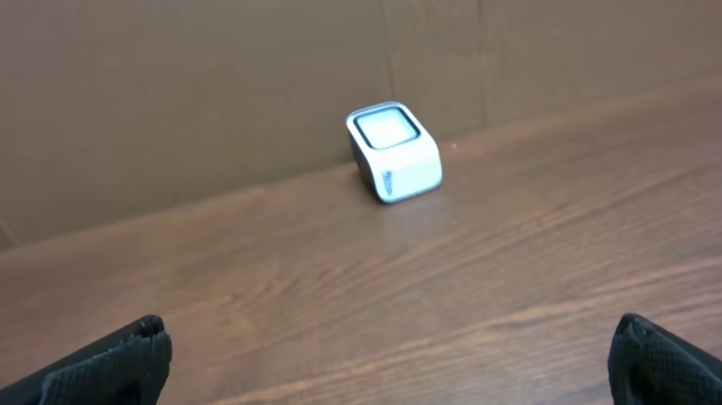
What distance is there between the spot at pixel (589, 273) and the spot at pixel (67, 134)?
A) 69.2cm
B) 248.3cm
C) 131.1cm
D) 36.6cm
A) 69.2cm
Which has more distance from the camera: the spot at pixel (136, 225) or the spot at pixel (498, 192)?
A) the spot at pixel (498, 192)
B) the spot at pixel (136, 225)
B) the spot at pixel (136, 225)
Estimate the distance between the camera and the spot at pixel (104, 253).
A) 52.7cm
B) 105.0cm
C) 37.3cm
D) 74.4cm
A) 52.7cm
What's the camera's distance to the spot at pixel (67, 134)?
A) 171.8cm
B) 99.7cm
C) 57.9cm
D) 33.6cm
C) 57.9cm
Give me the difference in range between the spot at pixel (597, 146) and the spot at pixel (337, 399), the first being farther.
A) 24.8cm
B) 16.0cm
A) 24.8cm
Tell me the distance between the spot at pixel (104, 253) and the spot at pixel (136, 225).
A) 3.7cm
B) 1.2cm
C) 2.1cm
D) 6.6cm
D) 6.6cm
